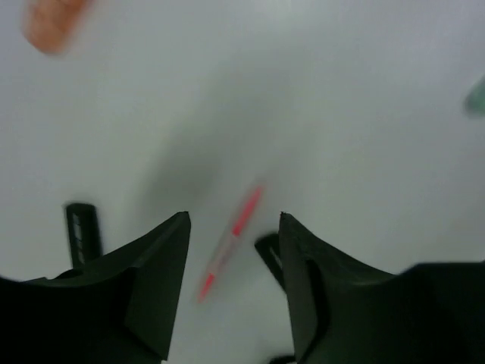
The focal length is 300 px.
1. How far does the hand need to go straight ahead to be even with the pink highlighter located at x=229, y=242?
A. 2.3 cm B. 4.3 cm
B
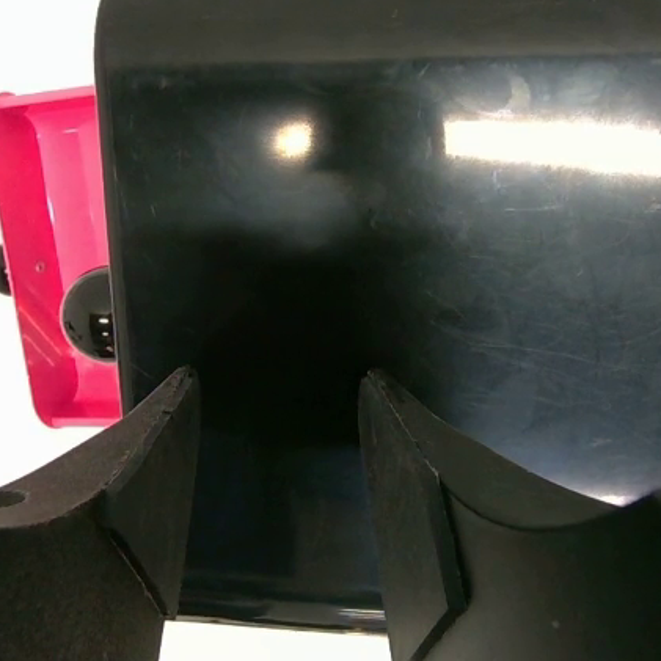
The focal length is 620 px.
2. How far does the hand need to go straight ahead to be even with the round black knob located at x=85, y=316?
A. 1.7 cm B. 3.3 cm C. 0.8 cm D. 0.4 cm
B
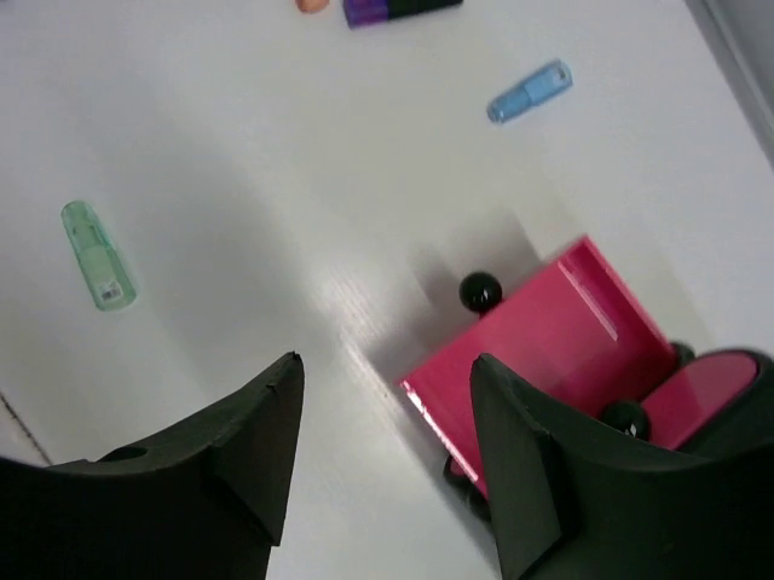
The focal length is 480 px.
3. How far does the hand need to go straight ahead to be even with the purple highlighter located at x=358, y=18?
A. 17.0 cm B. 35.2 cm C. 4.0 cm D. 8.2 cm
B
